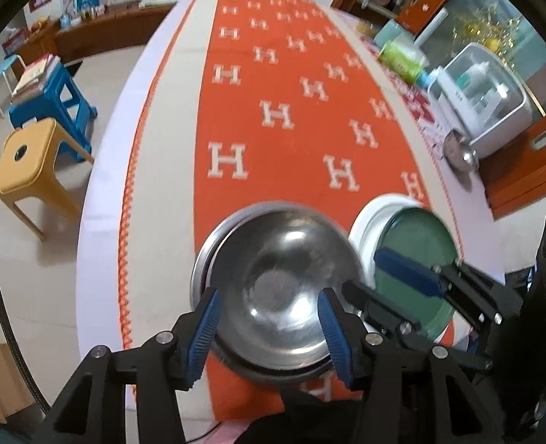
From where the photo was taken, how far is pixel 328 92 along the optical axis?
14.09 inches

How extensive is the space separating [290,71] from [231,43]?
13.2cm

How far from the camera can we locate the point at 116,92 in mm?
1082

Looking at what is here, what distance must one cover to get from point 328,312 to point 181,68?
1.268ft

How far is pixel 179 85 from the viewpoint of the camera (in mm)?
280

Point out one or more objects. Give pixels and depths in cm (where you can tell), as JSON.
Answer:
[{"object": "green plate", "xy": [416, 243], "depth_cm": 25.8}, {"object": "larger white plate", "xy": [370, 223], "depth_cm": 26.0}, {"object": "shiny steel bowl", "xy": [283, 277], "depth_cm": 20.0}, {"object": "blue stool", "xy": [55, 95]}, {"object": "orange tablecloth", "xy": [268, 137], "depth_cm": 28.4}, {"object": "yellow stool", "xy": [26, 163]}]

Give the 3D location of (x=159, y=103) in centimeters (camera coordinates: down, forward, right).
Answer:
(-16.4, 26.1, -15.2)

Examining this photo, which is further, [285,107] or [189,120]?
[285,107]

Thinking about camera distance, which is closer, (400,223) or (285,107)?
(400,223)

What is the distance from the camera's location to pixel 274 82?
1.080 feet

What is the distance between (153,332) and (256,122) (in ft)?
0.89

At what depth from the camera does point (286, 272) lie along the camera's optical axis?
0.659 feet

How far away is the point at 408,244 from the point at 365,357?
0.758 ft

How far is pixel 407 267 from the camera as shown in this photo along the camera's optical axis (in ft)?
0.46

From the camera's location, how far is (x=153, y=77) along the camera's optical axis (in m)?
0.28

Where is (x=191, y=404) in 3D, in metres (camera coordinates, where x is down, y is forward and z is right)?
(0.171, 0.161, -0.076)

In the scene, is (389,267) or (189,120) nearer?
(389,267)

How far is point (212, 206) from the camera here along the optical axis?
234 mm
